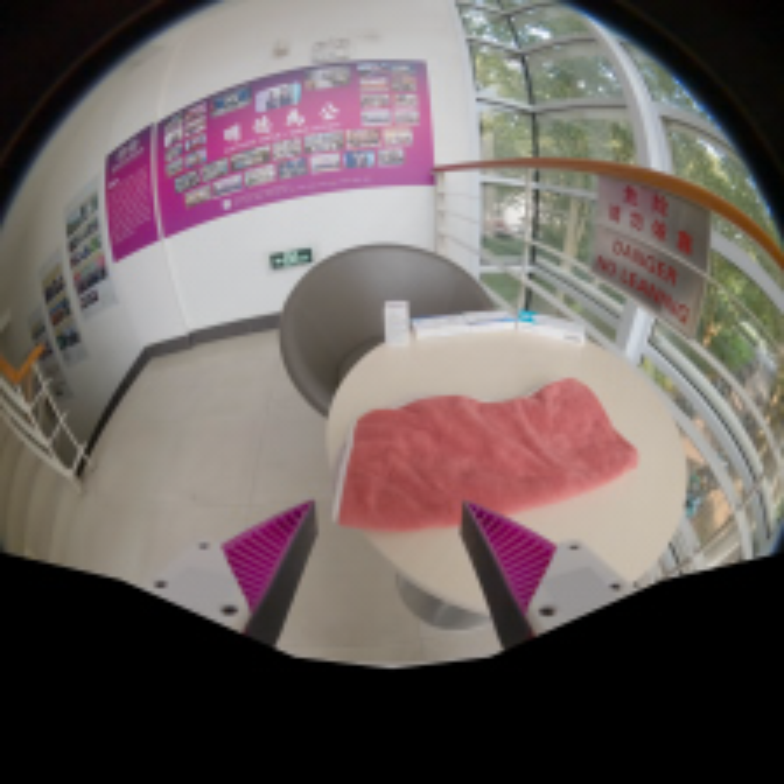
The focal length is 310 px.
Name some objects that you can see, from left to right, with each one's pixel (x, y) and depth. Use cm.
1. green exit sign: [288, 260], 211.6 cm
2. gray chair: [334, 316], 109.0 cm
3. white small box: [397, 313], 53.5 cm
4. red towel: [418, 463], 33.1 cm
5. white small box: [446, 323], 59.4 cm
6. white small box: [477, 320], 60.4 cm
7. white small box: [533, 323], 58.7 cm

